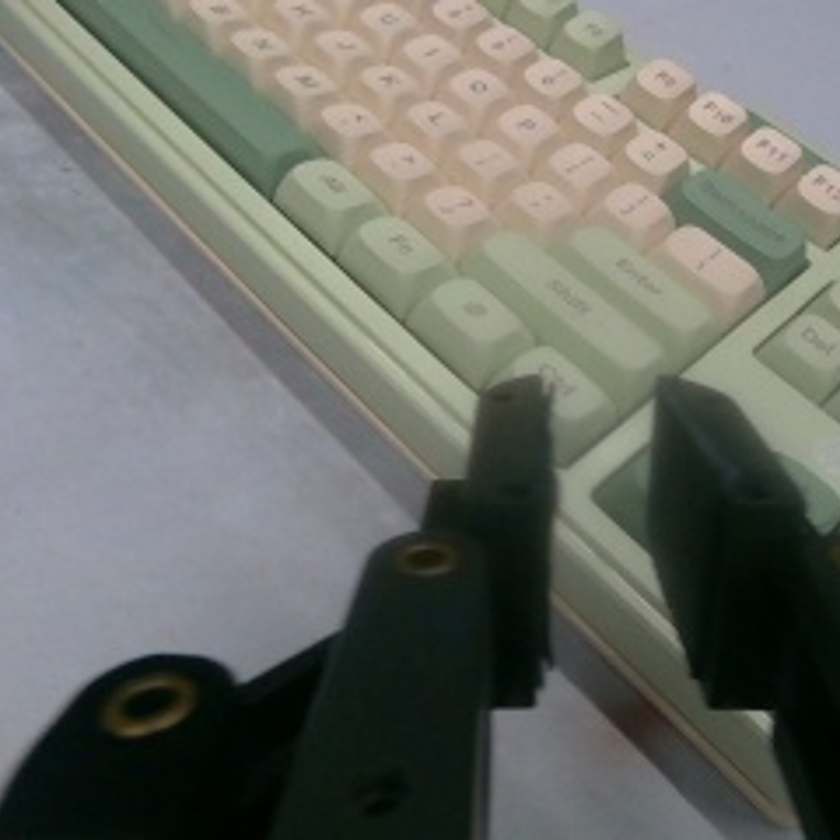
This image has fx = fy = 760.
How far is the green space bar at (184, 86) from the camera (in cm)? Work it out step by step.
Physical size ≈ 1.6 cm
Opposite edges: (169, 103), (212, 57)
Size in pixels = √((212 - 169)² + (103 - 57)²) = 63 px
Distance from the camera = focal length · physical size / size in pixels = 760 · 1.6 / 63 = 19.3 cm
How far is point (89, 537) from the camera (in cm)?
14.1
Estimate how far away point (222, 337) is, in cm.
17.5
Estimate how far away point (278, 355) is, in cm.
17.5
